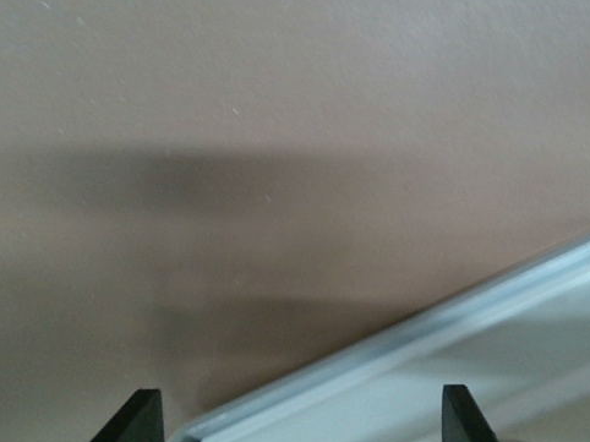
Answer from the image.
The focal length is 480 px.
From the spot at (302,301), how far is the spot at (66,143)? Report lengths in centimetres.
Approx. 14.5 cm

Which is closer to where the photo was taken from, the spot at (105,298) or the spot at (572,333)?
The spot at (572,333)

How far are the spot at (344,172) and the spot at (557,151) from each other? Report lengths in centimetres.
Approx. 10.7 cm

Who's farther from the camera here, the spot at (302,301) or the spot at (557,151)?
The spot at (302,301)

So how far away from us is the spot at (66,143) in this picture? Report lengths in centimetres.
Approx. 24.4 cm

